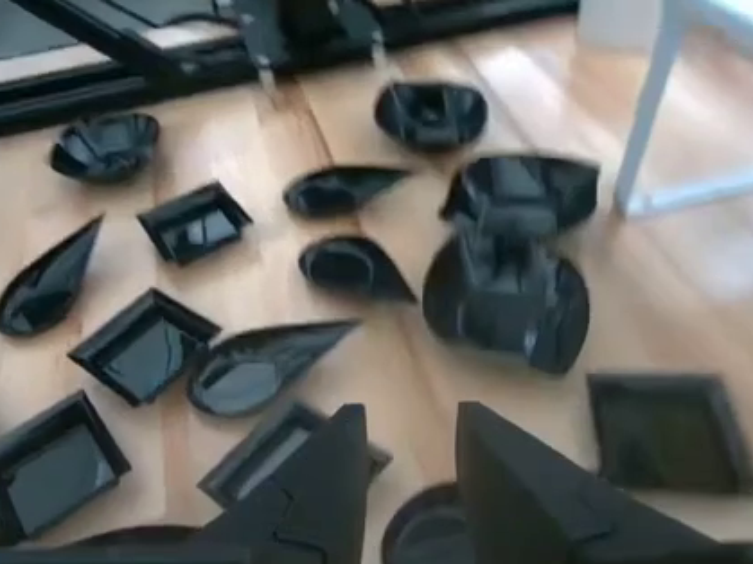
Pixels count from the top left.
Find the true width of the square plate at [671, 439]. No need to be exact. Around 6 centimetres.
